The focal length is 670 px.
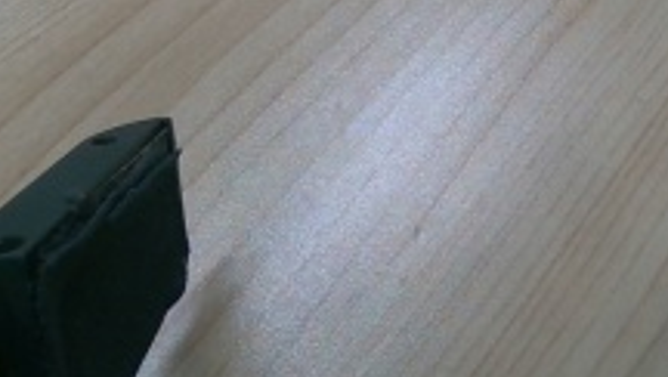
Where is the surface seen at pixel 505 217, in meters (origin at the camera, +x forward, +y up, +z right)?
(0.126, -0.006, 0.033)

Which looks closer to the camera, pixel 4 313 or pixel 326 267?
pixel 4 313

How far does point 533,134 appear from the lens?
0.436 ft

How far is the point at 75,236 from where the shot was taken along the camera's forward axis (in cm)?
7.4

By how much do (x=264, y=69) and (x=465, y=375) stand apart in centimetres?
7.3

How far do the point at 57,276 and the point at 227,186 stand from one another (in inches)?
2.38

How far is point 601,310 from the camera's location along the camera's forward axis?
0.118m

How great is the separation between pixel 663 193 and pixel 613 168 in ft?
0.035

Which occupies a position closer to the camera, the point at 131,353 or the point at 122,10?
the point at 131,353

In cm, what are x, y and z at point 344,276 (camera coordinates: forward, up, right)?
(12.2, -1.6, 0.2)

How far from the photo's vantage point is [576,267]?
4.76 inches

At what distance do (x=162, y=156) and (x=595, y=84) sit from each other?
0.301ft

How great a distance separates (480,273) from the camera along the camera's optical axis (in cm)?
12.1

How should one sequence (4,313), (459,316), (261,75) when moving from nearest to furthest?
(4,313), (459,316), (261,75)

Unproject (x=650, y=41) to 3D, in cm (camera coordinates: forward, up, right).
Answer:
(14.2, 3.3, 7.1)

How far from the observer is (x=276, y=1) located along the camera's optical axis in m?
0.148

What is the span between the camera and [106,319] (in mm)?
80

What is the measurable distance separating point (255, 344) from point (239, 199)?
0.027 metres

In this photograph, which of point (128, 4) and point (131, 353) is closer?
point (131, 353)

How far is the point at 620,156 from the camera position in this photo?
0.130 meters

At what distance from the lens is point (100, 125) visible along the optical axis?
136mm

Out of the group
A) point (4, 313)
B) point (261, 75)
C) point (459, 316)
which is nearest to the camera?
point (4, 313)
